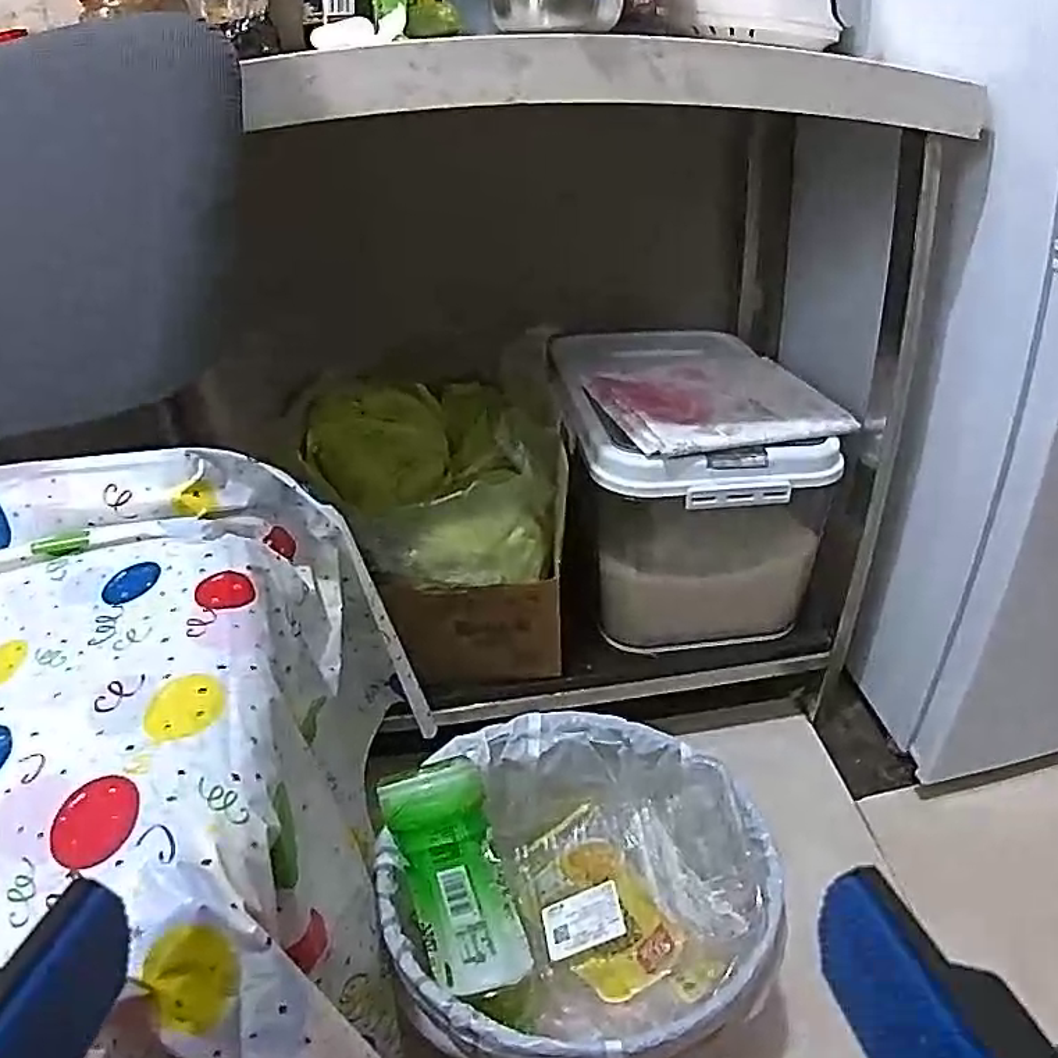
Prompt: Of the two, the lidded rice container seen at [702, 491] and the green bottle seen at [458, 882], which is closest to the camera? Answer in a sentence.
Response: The lidded rice container seen at [702, 491] and the green bottle seen at [458, 882] differ in depth, and the closer of them is the green bottle.

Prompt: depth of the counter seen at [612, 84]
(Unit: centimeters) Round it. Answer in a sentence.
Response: Relative to the camera, the counter seen at [612, 84] sits at a depth of 50 centimeters.

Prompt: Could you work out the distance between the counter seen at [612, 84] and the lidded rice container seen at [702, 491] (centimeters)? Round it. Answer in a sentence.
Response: The Euclidean distance from the counter seen at [612, 84] to the lidded rice container seen at [702, 491] measures 37 centimeters.

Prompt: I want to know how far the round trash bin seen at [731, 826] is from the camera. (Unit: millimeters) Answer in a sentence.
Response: Measured from the camera, the round trash bin seen at [731, 826] is 560 millimeters away.

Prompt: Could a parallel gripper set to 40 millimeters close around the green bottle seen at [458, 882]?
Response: No.

